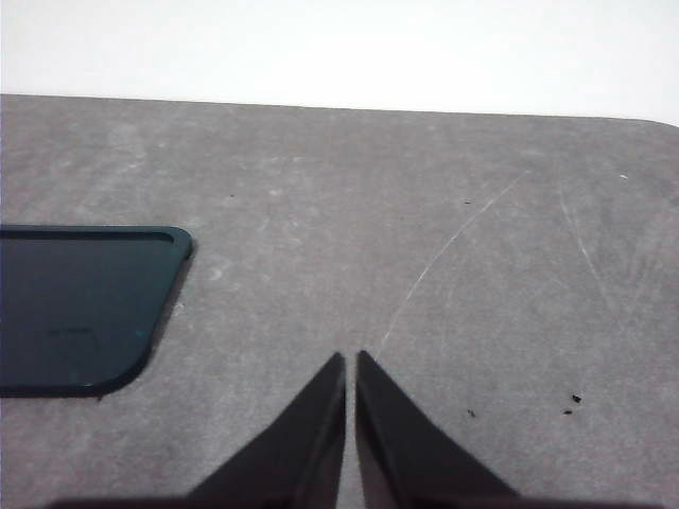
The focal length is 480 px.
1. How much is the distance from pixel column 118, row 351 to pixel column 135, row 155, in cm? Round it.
Best guess: 30 centimeters.
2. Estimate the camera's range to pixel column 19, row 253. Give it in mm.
About 348 millimeters from the camera.
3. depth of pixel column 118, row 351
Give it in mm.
I'd say 272 millimeters.
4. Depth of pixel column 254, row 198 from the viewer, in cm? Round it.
Maybe 44 centimeters.
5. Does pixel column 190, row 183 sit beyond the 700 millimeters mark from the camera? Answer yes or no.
no
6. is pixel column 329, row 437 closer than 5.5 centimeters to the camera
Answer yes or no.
no
